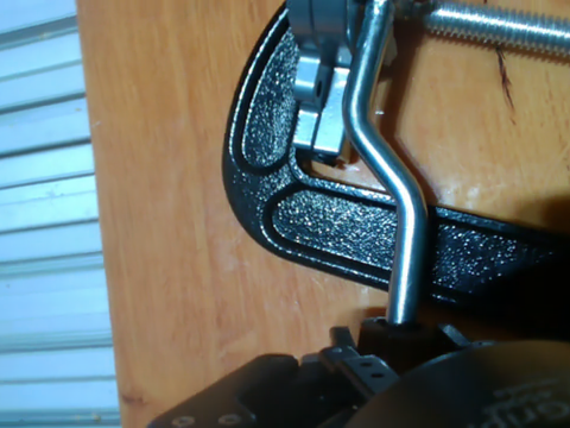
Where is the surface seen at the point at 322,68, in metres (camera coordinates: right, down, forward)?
(0.016, -0.064, 0.235)

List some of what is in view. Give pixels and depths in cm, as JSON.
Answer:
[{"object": "silver block", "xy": [317, 96], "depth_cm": 24.1}, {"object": "lever", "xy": [410, 249], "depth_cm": 19.6}, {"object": "wooden board", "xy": [176, 238], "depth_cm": 29.6}, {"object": "black C-shaped clamp", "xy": [305, 220], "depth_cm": 26.5}]

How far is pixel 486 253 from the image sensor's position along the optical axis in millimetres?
240

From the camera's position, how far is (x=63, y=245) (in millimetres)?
320

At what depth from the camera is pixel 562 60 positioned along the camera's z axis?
0.791 feet

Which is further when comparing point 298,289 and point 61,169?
point 61,169

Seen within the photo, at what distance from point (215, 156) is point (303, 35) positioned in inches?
3.59

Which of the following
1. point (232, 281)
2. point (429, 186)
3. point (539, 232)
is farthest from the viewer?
point (232, 281)

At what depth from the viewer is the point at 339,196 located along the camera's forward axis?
259mm

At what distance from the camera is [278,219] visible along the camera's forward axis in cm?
26.9

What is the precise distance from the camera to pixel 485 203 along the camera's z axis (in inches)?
9.85

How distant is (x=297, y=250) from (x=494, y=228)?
0.093 metres

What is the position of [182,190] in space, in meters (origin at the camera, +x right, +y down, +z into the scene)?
(-0.056, -0.013, 0.295)

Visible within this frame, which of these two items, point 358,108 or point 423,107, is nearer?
point 358,108

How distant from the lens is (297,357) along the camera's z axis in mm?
276

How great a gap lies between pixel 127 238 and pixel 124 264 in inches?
0.58

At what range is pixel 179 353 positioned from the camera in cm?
29.5

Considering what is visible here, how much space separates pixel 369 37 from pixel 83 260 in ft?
0.672
